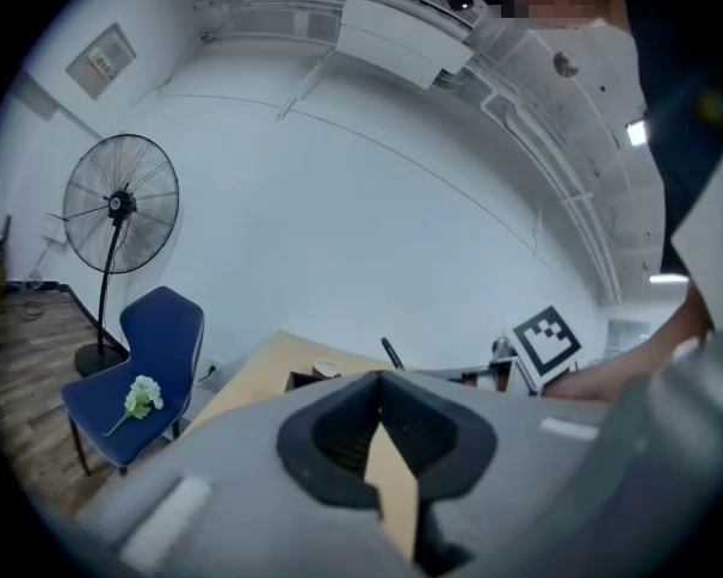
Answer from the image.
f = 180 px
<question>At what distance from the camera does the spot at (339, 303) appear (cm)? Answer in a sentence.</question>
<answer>The camera is separated from the spot at (339, 303) by 111.6 centimeters.</answer>
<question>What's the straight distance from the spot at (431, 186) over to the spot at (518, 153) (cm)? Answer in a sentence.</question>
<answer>The actual distance between the spot at (431, 186) and the spot at (518, 153) is close to 199.0 centimeters.</answer>
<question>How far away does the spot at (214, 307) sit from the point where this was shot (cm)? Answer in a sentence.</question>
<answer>The camera is separated from the spot at (214, 307) by 94.9 centimeters.</answer>
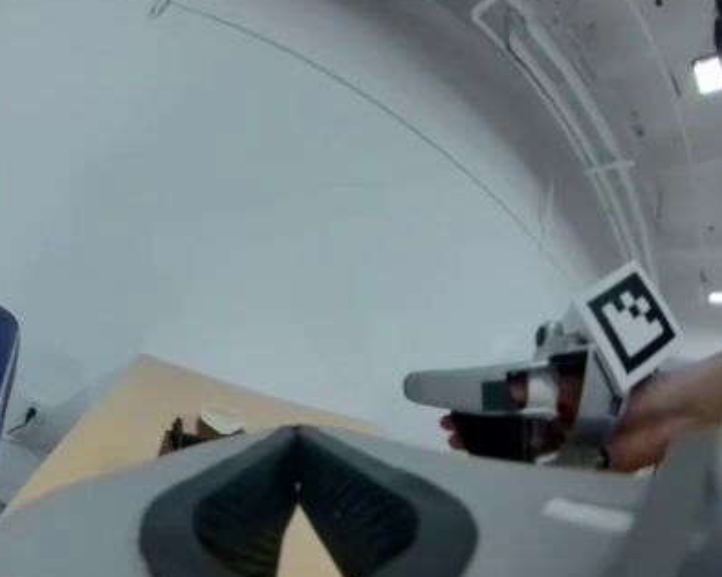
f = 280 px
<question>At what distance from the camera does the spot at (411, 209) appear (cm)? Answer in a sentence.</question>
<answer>The camera is separated from the spot at (411, 209) by 142.8 centimeters.</answer>
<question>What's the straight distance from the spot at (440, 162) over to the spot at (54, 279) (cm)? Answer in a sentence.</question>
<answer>The actual distance between the spot at (440, 162) and the spot at (54, 279) is close to 194.4 centimeters.</answer>
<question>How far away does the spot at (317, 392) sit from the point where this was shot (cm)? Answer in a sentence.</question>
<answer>The camera is separated from the spot at (317, 392) by 115.3 centimeters.</answer>
